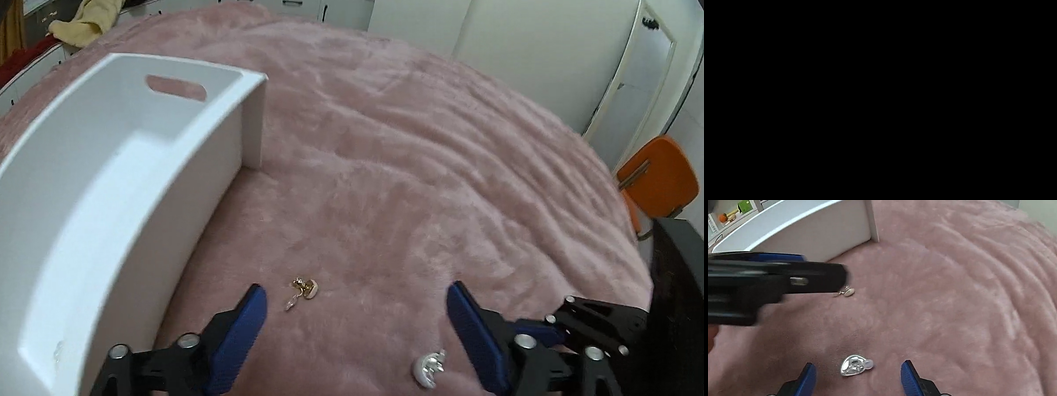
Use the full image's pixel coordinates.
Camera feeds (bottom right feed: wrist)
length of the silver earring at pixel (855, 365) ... 3.0 cm
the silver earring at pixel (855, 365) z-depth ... 15.1 cm
